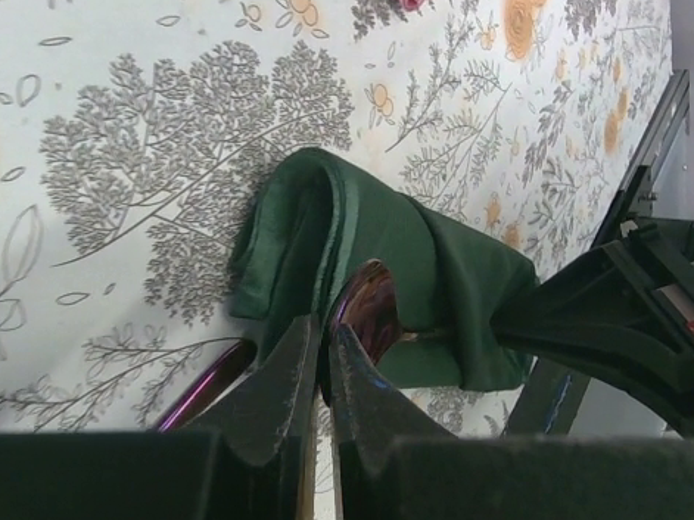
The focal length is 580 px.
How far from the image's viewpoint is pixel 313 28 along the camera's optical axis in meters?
0.222

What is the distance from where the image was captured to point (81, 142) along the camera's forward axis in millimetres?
157

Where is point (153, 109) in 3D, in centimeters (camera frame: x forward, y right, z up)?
(17.3, -5.9, 4.6)

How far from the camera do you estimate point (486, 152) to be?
0.345 meters

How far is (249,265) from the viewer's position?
198mm

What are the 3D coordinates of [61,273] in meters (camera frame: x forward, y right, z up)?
(0.157, -0.079, -0.004)

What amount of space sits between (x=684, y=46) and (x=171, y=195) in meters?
0.737

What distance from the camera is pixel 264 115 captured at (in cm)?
20.8

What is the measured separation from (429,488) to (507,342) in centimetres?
31.8

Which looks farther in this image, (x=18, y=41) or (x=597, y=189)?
(x=597, y=189)

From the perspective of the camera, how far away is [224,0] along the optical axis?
0.189 meters

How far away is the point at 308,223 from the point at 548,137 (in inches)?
10.94

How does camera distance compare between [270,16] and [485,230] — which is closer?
[270,16]

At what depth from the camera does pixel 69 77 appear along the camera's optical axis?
15.3cm

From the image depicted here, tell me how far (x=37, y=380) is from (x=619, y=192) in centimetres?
57.0

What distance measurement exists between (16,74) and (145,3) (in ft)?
0.147

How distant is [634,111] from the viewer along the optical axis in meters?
0.583

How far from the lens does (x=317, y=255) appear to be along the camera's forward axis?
0.197 meters

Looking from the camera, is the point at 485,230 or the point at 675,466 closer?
the point at 675,466

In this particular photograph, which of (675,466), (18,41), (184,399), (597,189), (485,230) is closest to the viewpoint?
(675,466)

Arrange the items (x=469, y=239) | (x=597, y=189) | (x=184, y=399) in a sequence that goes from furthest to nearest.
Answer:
(x=597, y=189)
(x=469, y=239)
(x=184, y=399)

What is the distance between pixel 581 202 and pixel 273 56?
1.183 ft

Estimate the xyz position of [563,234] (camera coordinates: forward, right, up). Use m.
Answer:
(0.463, 0.172, 0.020)
